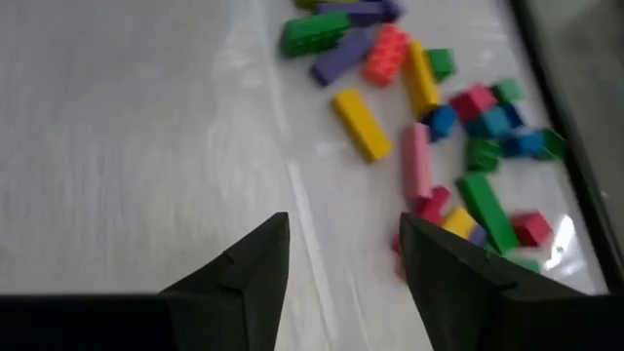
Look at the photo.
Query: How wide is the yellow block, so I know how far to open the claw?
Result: 2.8 centimeters
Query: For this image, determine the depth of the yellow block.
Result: 31.1 centimeters
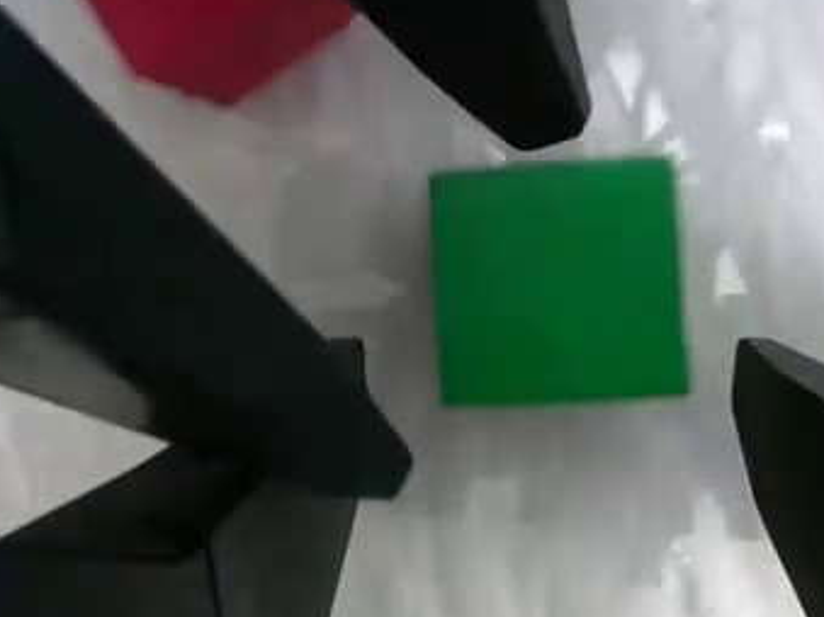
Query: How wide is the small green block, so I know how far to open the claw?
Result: 3.4 centimeters
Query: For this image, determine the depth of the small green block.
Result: 11.0 centimeters
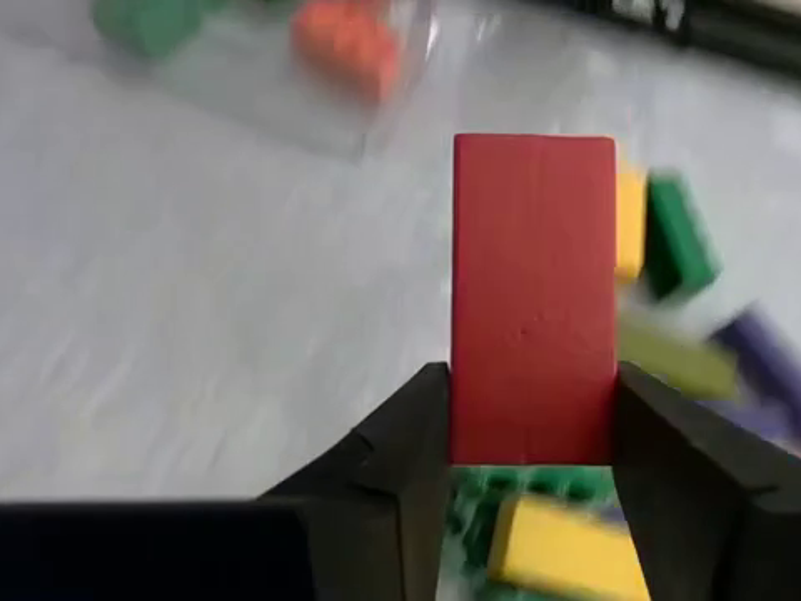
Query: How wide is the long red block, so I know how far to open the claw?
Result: 2.9 centimeters
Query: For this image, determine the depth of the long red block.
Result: 9.7 centimeters
